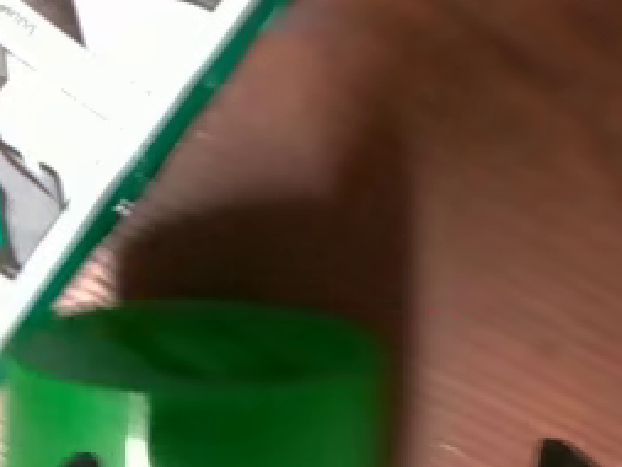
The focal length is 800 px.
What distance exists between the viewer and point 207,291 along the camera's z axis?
17.6 centimetres

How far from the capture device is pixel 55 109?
15.7 cm

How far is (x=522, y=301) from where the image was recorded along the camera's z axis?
0.178 metres

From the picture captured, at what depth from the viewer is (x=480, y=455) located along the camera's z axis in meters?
0.182

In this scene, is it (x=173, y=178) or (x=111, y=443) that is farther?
(x=173, y=178)

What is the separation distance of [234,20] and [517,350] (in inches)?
3.72

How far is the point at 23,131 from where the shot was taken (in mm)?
157

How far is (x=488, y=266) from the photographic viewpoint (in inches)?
6.96

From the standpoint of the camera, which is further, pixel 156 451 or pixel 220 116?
pixel 220 116

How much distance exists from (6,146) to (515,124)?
0.347 feet

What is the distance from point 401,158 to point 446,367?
48 mm

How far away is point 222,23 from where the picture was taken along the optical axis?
0.160m

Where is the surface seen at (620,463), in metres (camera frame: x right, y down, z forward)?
(0.071, 0.053, 0.183)

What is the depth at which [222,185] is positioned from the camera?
17.3 cm

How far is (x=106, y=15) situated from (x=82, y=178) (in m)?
0.033

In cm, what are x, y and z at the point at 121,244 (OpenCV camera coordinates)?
(-4.1, 0.2, 17.4)

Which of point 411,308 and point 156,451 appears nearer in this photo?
point 156,451

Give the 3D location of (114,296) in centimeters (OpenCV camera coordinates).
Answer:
(-4.3, 1.4, 17.6)

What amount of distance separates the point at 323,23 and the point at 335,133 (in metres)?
0.024

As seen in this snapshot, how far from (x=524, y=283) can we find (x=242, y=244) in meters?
0.063

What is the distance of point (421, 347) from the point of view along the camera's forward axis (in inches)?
7.04
